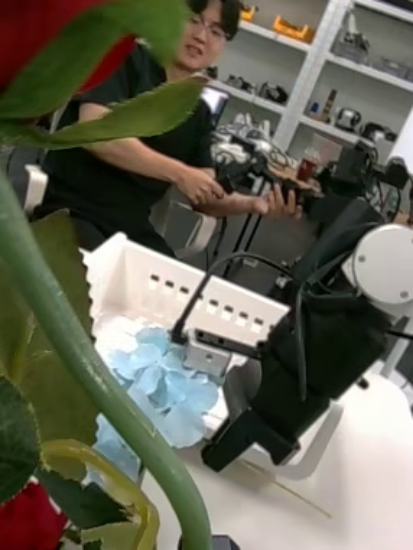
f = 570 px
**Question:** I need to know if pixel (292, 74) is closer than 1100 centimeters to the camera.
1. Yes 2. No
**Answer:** 1

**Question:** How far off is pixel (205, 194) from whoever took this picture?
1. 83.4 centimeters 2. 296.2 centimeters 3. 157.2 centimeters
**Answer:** 3

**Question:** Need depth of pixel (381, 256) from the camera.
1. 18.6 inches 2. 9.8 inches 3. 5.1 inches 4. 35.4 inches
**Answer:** 1

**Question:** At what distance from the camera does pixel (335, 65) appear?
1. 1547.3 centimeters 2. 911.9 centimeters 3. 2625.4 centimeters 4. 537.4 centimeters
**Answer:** 4

